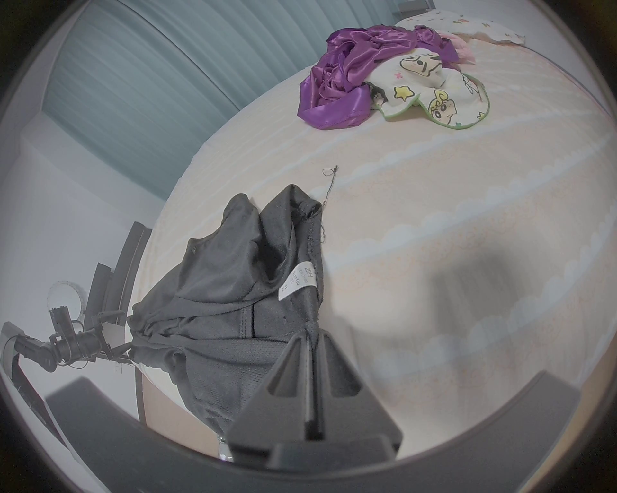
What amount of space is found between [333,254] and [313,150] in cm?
15.5

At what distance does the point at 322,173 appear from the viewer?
173mm

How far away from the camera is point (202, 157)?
2.298ft

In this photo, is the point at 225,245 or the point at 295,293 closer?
the point at 295,293

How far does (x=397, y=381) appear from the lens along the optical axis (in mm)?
71

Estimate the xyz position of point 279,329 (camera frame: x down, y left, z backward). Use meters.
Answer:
(0.059, 0.020, -0.112)

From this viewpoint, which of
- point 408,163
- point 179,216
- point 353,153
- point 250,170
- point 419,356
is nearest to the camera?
point 419,356

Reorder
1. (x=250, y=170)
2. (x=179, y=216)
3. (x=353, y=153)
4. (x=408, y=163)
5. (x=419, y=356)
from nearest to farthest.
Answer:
1. (x=419, y=356)
2. (x=408, y=163)
3. (x=353, y=153)
4. (x=250, y=170)
5. (x=179, y=216)

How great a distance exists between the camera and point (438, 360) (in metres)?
0.065

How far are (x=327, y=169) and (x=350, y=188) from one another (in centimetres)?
4.4

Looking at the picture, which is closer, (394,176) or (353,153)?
(394,176)

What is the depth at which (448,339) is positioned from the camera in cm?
6.8

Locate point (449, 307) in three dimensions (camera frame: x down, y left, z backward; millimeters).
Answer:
(35, -81, -74)

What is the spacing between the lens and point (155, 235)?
55.9 centimetres

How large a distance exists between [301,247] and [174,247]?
0.379 m

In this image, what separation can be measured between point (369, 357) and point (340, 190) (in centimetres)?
13.6

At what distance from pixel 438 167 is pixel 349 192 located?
0.270 ft

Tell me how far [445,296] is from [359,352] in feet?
0.202

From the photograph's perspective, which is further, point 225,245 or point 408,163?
point 225,245

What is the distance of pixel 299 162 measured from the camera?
20.4cm

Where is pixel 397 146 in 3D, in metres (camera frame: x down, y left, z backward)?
(-0.100, -0.089, -0.138)

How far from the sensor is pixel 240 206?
19.7 centimetres

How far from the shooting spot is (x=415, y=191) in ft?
0.372
